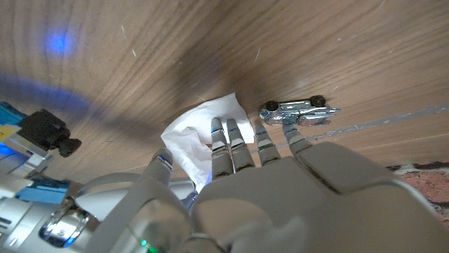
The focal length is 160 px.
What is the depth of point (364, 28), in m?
0.104
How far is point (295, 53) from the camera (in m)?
0.120
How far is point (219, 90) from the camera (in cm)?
15.7
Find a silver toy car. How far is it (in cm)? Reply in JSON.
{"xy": [299, 111], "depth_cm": 16.6}
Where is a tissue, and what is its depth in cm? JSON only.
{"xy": [198, 137], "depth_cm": 19.9}
